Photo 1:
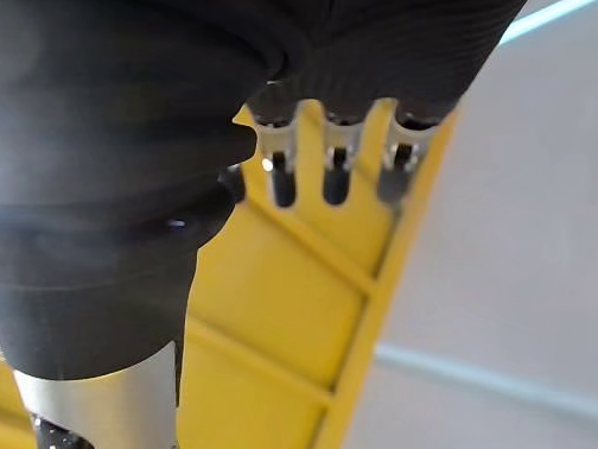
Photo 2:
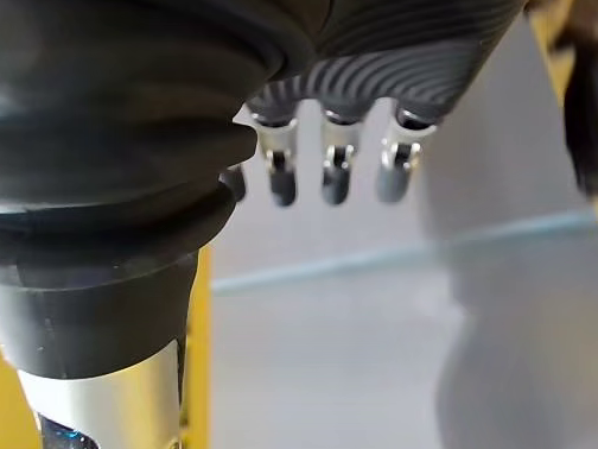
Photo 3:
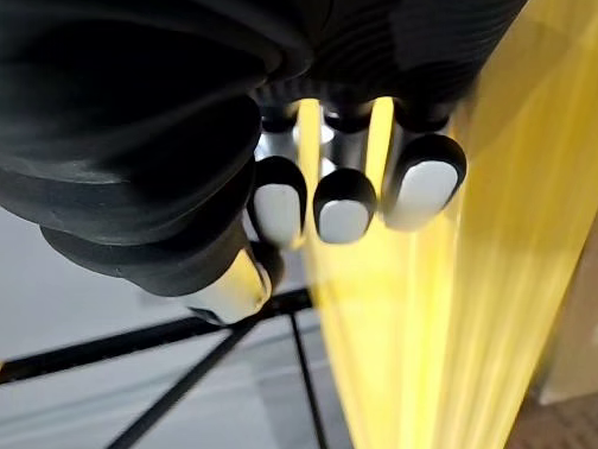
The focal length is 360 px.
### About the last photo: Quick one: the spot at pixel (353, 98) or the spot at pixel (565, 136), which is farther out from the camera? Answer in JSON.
{"answer": "spot at pixel (565, 136)"}

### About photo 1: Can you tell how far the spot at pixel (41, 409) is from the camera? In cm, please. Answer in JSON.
{"answer_cm": 6.6}

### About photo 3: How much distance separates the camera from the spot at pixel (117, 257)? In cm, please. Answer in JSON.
{"answer_cm": 7.3}

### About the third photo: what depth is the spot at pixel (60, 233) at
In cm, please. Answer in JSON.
{"answer_cm": 7.1}

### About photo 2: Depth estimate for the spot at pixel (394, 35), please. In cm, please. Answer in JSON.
{"answer_cm": 7.9}

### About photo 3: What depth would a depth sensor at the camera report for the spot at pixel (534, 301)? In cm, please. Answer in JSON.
{"answer_cm": 21.0}

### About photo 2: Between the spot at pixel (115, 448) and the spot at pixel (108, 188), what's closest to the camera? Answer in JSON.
{"answer": "spot at pixel (108, 188)"}

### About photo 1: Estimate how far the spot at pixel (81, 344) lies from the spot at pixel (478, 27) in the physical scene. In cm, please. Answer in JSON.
{"answer_cm": 8.7}

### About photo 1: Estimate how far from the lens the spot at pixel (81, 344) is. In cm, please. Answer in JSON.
{"answer_cm": 6.0}

